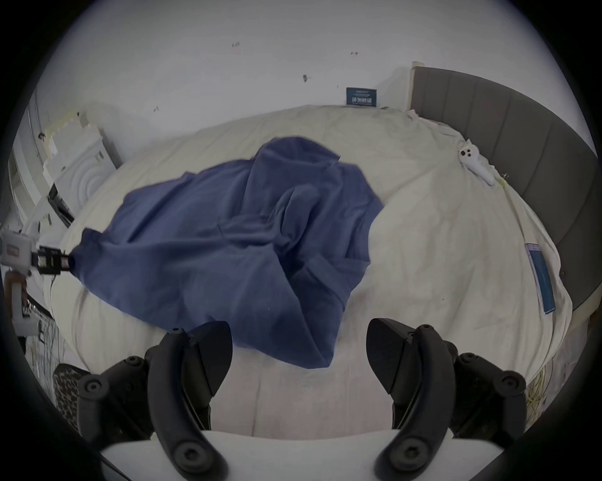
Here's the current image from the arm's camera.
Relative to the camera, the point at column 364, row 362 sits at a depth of 5.2 inches.
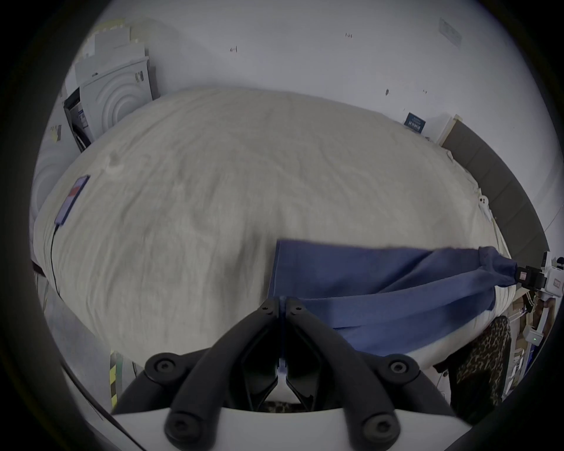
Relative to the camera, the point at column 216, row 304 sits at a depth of 6.2 inches.
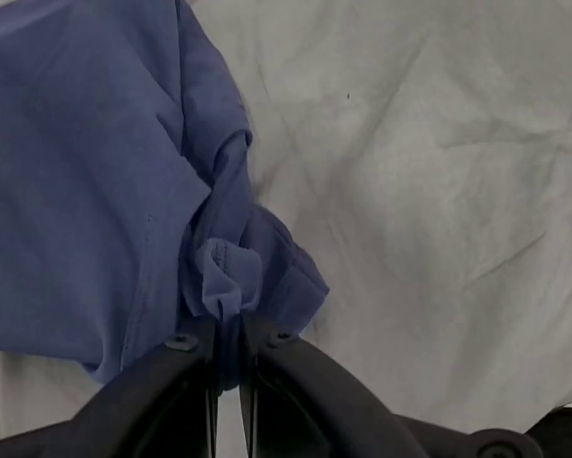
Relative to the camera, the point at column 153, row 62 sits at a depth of 7.2 inches.
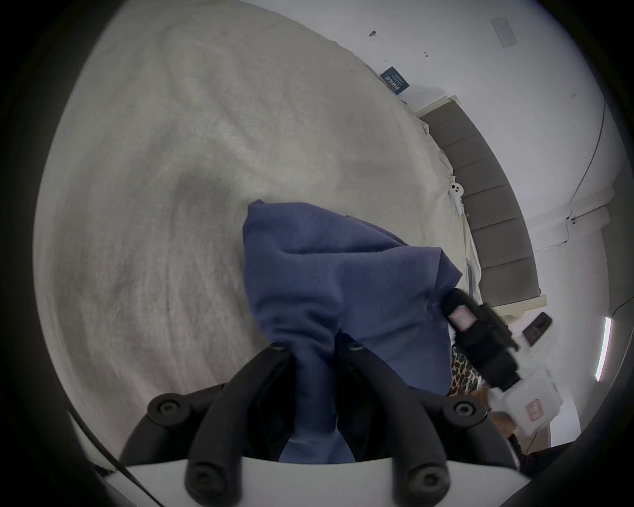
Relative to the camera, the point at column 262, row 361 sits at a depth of 2.9 inches.
